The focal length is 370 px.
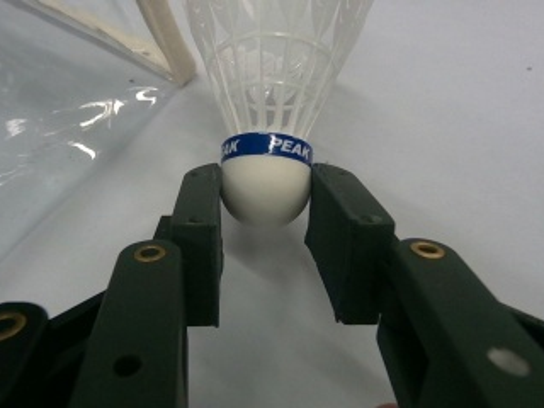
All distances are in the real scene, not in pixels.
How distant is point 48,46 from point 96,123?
0.057 meters

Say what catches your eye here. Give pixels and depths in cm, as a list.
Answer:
- shuttlecock (271, 102): 10.2 cm

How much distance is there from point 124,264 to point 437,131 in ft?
0.400

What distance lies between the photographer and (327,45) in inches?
3.99

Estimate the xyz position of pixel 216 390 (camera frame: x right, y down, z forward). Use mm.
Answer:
(-15, 51, 100)

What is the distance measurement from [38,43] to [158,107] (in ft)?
0.247

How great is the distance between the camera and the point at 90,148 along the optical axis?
136 millimetres

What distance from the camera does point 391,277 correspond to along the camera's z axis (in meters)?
0.075

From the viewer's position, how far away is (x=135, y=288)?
0.197ft

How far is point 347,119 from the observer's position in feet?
0.472

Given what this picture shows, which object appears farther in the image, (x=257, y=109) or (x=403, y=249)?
(x=257, y=109)

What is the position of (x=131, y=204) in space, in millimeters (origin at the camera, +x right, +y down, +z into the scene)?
(-49, 0, 126)

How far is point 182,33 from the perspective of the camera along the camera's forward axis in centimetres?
16.6

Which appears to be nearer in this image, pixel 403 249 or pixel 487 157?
pixel 403 249

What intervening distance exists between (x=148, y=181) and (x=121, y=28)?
84mm

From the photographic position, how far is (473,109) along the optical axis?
147 mm

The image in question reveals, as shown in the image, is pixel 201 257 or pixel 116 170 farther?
pixel 116 170

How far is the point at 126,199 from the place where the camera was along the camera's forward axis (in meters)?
0.127
